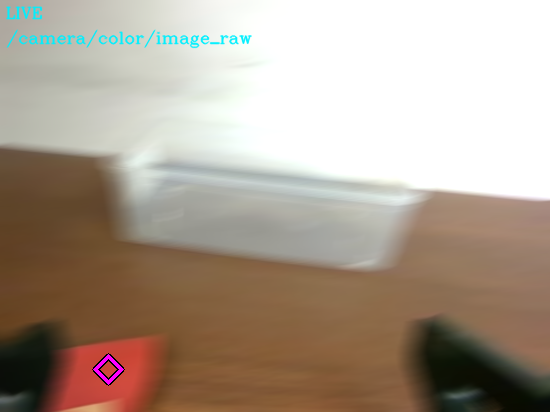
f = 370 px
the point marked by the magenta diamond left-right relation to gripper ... Left.
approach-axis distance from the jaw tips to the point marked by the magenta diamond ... 4.6 inches.
